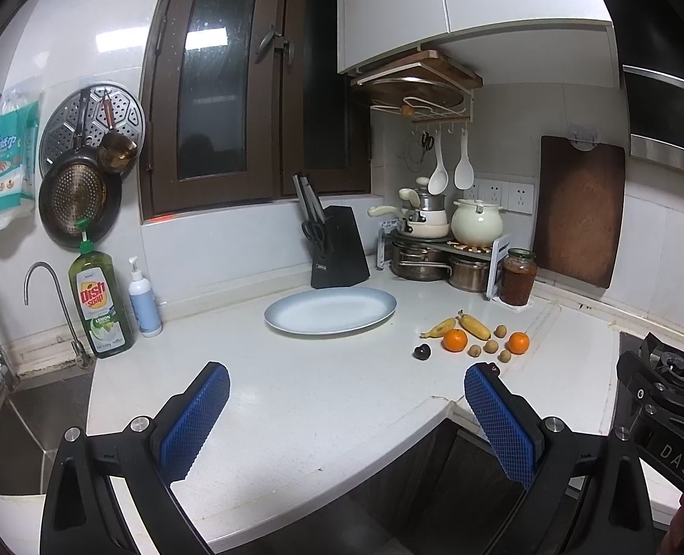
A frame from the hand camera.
Operator: Given pixel <115, 343> and the worktop at <304, 409>, return the one closer to the camera.
Robot: worktop at <304, 409>
Operator: Along the viewing direction, how far away is pixel <157, 356>? [meters] Roughly is fine. Digits only.
Robot: 0.48
Operator: How far does pixel <487, 291> lie from the point of view of this shot? [meters] Roughly is fine. Digits only.
Robot: 0.70
Operator: How far does pixel <462, 368> lie from the point of view of this shot? [meters] Roughly is fine. Digits only.
Robot: 0.45
Operator: How far is pixel <497, 497> from where the picture was taken? [meters] Roughly is fine. Digits only.
Robot: 0.33
